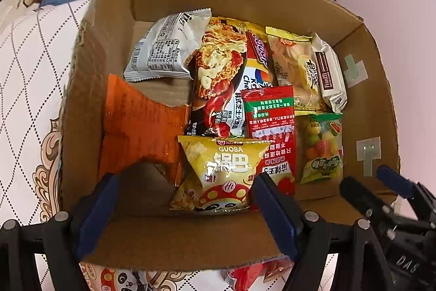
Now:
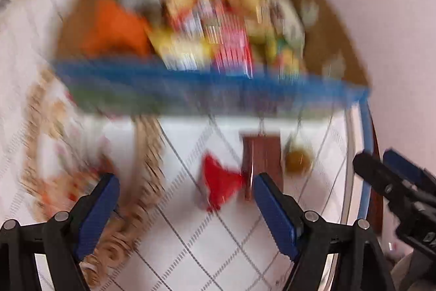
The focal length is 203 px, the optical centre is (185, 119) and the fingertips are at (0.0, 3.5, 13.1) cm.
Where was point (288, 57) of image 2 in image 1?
[330, 138]
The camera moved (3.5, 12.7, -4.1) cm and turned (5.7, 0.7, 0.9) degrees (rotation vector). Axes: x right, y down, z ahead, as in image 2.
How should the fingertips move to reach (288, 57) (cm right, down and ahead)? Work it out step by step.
In image 1: (330, 138)
Lens distortion: too large to triangulate
Depth by eye: about 24.3 cm
Right of the camera: about 14.2 cm
Down from the camera: about -8.5 cm
Offset = (right, down, depth) - fingertips = (14.2, -8.5, 24.3) - (0.0, 3.5, 13.1) = (14.2, -12.0, 11.2) cm
Between the fingers? no
